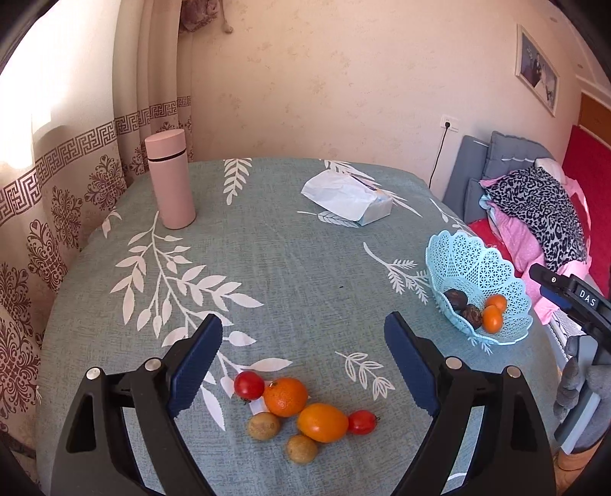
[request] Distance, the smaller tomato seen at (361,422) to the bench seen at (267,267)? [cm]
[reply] About 22.5 centimeters, straight-line.
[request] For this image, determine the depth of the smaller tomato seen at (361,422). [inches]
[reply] Depth: 6.4 inches.
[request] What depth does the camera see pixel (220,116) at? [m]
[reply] About 0.962 meters.
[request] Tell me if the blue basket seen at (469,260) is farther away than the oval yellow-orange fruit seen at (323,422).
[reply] yes
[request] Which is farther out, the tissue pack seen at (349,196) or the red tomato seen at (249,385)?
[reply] It would be the tissue pack.
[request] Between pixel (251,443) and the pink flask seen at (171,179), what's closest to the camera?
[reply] Pixel (251,443) is closer to the camera.
